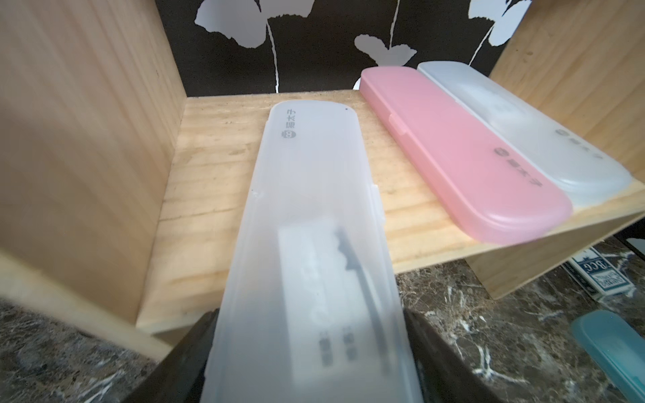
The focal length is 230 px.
Taken left-right from the claw, the frosted case at pixel (583, 171) is located 19.1 cm to the right.
Taken left-right from the claw, the pink case at pixel (505, 205) is located 11.2 cm to the right.
Measured along the approach axis, the fingertips are short of the frosted case at pixel (583, 171) by 8.9 cm.
Ignoring sideways offset, the pink case at pixel (505, 205) is ahead of the fingertips along the approach axis by 5.5 cm.
In the tool frame, the up-or-down offset from the tool line to the pink case at pixel (505, 205) is 2.3 cm up.
In the gripper frame, the vertical correction needed to align with the frosted case at pixel (583, 171) is 2.9 cm up.
